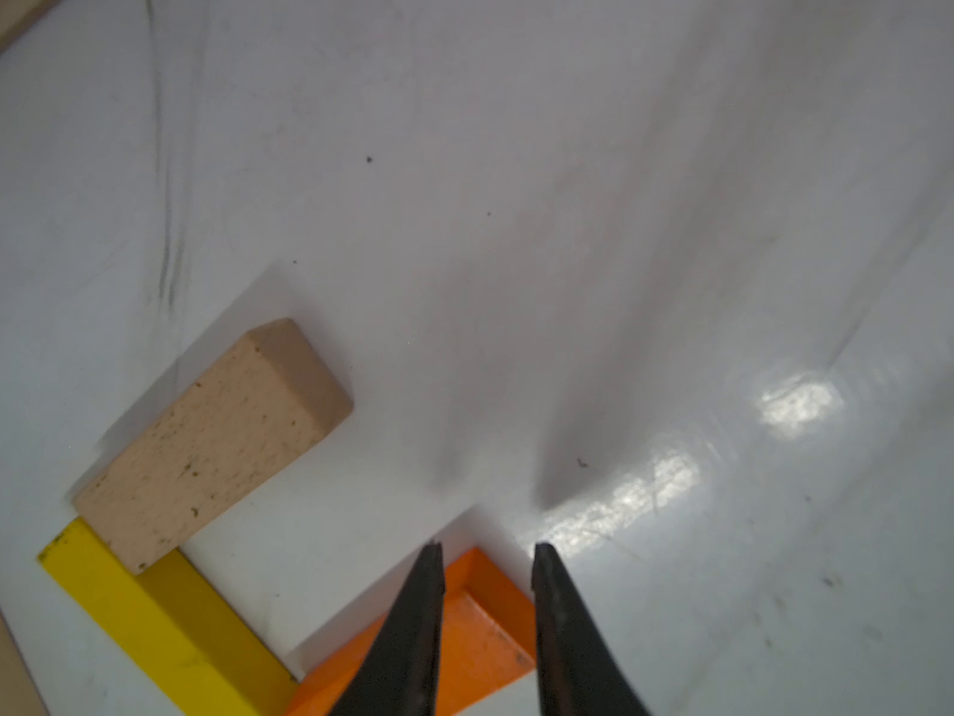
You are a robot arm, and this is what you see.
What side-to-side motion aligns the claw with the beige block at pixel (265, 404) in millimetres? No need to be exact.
left 52
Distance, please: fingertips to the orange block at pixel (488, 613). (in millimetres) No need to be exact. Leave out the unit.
15
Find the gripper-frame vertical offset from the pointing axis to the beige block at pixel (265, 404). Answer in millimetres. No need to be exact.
up 34
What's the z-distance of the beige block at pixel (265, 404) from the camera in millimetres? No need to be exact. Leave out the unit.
94
